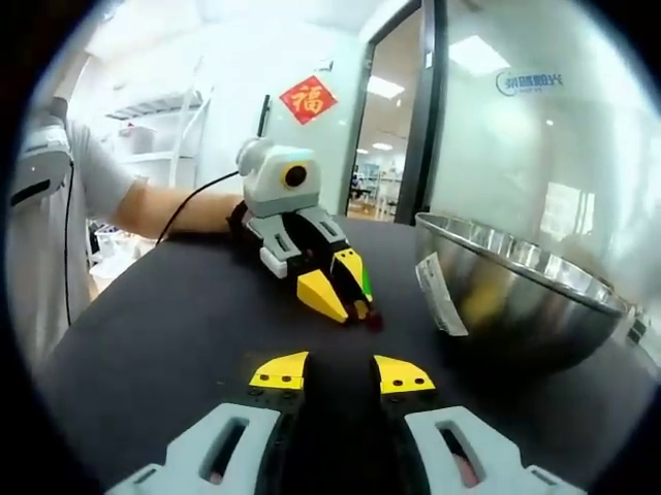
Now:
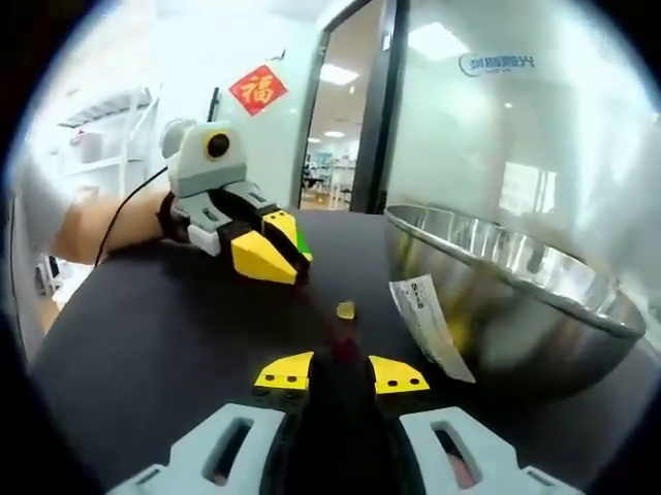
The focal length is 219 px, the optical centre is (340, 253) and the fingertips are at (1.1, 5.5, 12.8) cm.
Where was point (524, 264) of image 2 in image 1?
[532, 266]
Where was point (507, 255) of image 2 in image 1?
[517, 258]
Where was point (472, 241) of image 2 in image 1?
[489, 245]
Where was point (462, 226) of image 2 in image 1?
[478, 231]
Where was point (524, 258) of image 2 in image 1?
[532, 262]
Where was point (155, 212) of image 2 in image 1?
[225, 217]
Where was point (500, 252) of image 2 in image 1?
[511, 255]
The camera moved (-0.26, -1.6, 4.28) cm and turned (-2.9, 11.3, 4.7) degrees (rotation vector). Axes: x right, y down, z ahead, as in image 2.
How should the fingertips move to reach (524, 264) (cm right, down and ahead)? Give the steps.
In image 1: (532, 266)
Lens distortion: too large to triangulate
Depth ≈ 14.1 cm
Right of the camera ≈ 16.1 cm
Down from the camera ≈ 1.0 cm
From the fingertips = (right, down, depth) − fingertips = (16.1, 1.0, 14.1) − (1.1, 5.5, 12.8) = (15.0, -4.5, 1.3) cm
Would closing now pinch that exact spot? no
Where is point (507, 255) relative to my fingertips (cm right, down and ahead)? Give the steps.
In image 1: (517, 258)
Lens distortion: too large to triangulate
Depth ≈ 15.0 cm
Right of the camera ≈ 14.6 cm
Down from the camera ≈ 0.2 cm
From the fingertips = (right, down, depth) − fingertips = (14.6, 0.2, 15.0) − (1.1, 5.5, 12.8) = (13.5, -5.3, 2.2) cm
Would closing now pinch that exact spot? no
